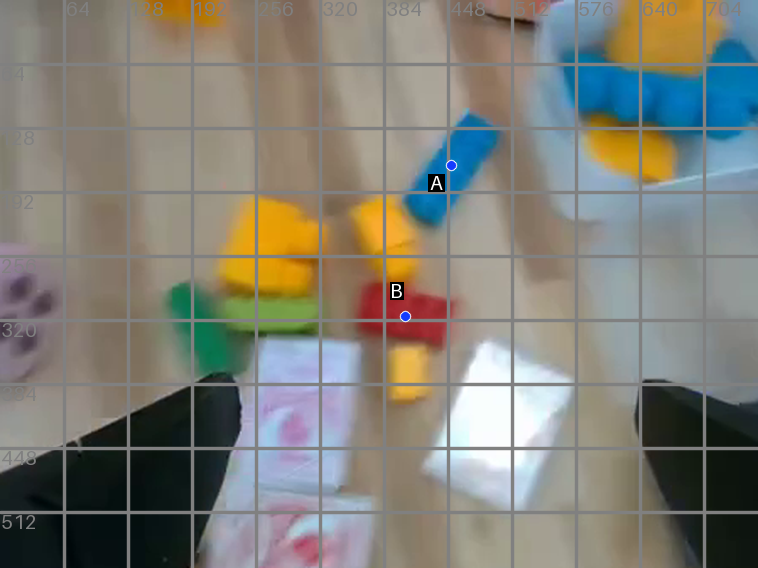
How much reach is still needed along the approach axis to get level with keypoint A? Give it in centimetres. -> 32.5 cm
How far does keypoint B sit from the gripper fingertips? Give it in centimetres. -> 25.7 cm
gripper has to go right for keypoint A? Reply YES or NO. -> YES
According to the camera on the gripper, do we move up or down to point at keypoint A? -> Up
